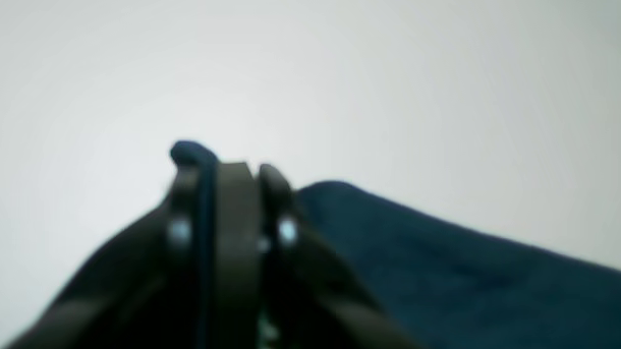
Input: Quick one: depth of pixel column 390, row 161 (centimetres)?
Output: 15.7
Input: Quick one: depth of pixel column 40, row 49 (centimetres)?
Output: 14.4
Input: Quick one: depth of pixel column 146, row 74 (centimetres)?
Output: 14.8
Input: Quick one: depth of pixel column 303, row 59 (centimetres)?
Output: 16.1
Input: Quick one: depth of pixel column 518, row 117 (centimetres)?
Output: 17.2
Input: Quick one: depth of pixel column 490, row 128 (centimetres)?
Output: 16.8
